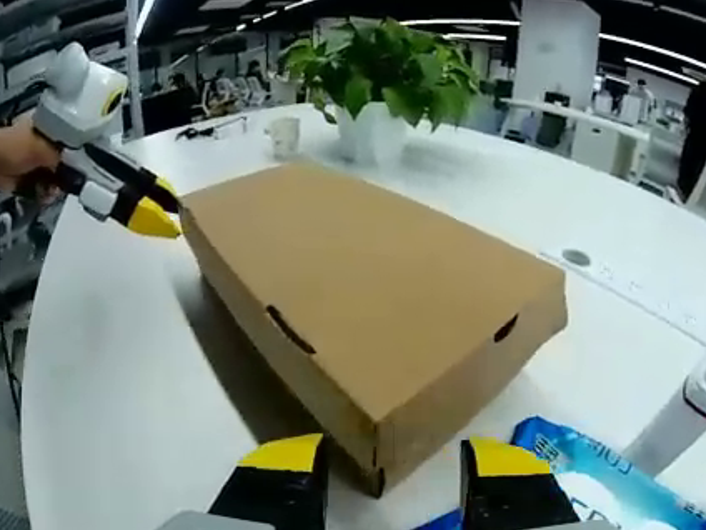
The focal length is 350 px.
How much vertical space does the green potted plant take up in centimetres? approx. 25.1 centimetres
